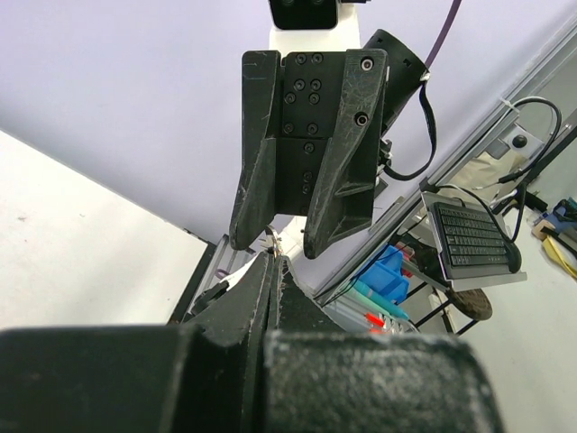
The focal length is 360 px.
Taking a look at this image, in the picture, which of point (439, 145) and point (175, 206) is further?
point (175, 206)

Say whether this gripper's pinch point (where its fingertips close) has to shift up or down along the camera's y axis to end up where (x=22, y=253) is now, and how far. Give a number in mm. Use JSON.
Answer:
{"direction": "down", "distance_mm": 37}

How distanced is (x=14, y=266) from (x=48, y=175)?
0.241 m

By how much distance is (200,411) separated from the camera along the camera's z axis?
0.042 m

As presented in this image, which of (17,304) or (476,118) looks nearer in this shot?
(17,304)

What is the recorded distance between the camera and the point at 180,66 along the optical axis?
2.236ft

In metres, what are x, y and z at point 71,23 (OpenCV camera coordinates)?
(-0.410, -0.375, 0.669)

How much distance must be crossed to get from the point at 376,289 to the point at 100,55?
93.6 centimetres

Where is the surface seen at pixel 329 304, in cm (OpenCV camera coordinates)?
(11.2, 22.0, 92.9)

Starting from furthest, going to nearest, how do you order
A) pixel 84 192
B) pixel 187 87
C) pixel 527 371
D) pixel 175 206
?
pixel 527 371
pixel 175 206
pixel 84 192
pixel 187 87

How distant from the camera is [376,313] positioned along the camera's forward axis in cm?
101.5

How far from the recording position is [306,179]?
0.217 metres

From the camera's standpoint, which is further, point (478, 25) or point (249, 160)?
point (478, 25)

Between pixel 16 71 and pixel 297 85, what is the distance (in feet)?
2.644

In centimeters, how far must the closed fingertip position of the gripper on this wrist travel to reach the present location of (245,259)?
74.0

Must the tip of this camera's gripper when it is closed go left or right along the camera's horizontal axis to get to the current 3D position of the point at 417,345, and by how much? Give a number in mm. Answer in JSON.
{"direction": "right", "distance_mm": 17}

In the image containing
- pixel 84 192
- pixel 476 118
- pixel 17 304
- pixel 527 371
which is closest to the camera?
pixel 17 304

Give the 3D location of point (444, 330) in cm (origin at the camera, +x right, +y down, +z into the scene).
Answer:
(119.4, 82.9, 265.5)

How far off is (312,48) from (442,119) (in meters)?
0.537

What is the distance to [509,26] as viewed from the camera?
1.880ft

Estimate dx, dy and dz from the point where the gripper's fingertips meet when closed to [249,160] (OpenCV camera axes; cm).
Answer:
(-1.4, -4.8, 3.3)

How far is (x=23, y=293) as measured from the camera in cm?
54.5

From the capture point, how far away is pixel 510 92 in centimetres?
61.0

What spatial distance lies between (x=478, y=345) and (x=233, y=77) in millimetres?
2570

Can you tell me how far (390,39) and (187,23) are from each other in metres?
0.513

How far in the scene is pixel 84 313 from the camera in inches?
22.59

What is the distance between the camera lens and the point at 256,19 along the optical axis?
0.621 metres
